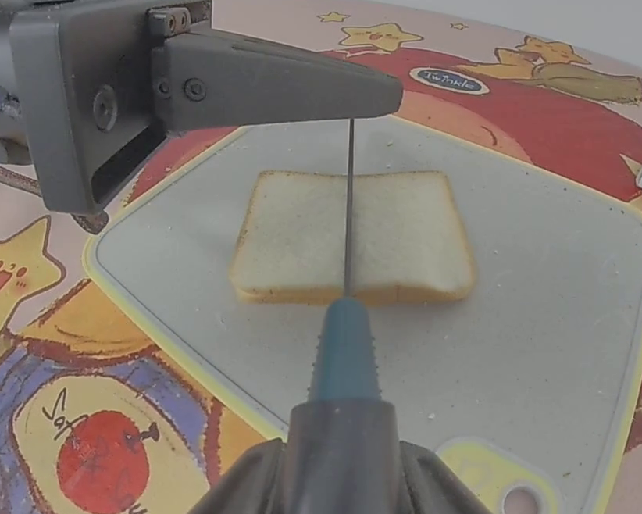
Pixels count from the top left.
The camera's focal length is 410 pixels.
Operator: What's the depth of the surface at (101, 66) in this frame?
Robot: ~8.2 centimeters
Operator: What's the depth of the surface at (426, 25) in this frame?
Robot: ~36.7 centimeters
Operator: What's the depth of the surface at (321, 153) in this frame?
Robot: ~22.9 centimeters
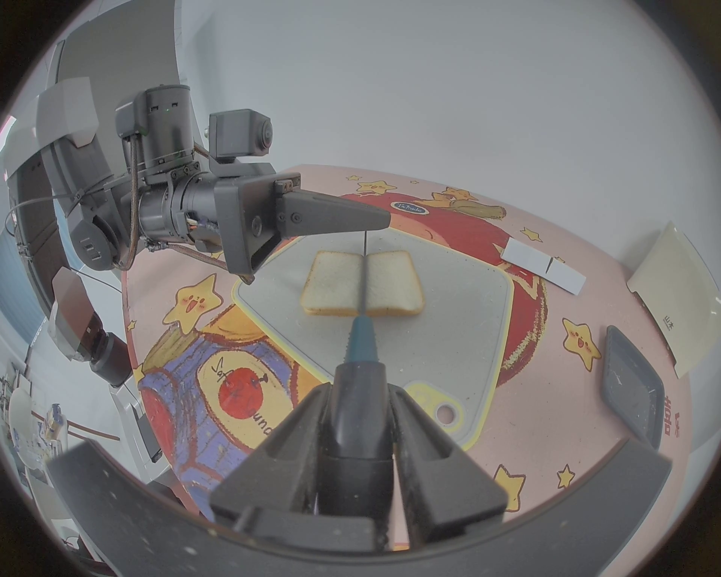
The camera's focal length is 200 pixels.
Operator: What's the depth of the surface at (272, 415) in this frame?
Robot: ~10.9 centimeters
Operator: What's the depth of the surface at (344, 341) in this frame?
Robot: ~14.3 centimeters
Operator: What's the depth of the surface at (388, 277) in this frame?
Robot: ~17.3 centimeters
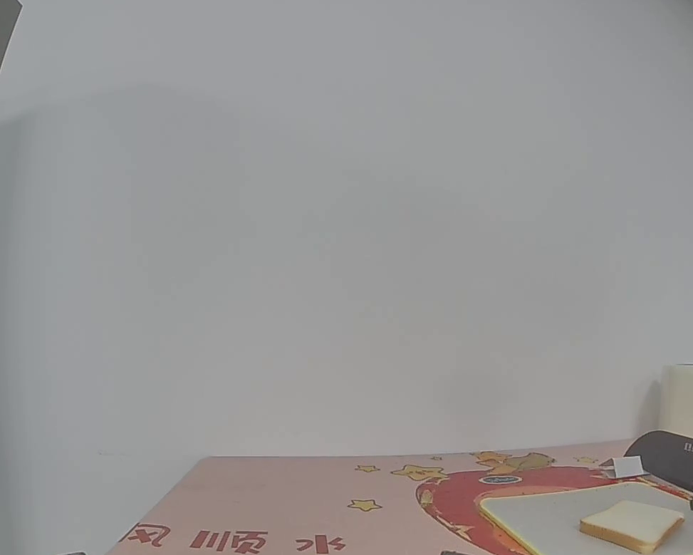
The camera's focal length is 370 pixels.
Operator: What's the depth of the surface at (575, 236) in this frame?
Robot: ~76.3 centimeters
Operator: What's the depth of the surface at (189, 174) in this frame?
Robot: ~63.7 centimeters
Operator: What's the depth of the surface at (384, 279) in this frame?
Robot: ~65.8 centimeters
